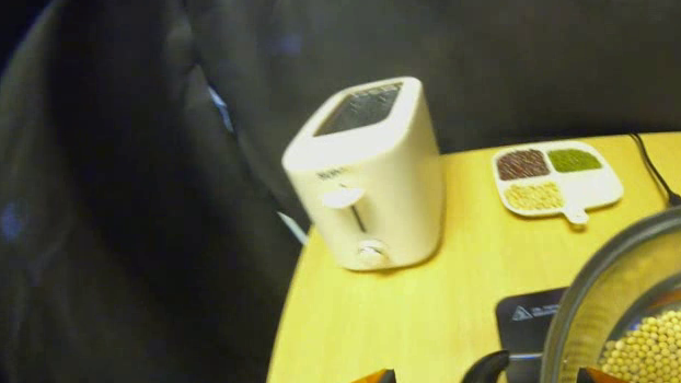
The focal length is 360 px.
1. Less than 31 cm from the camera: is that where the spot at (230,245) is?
No.
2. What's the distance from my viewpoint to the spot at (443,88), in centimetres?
45.7
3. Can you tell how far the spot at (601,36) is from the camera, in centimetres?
33.0
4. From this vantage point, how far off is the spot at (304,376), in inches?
11.5
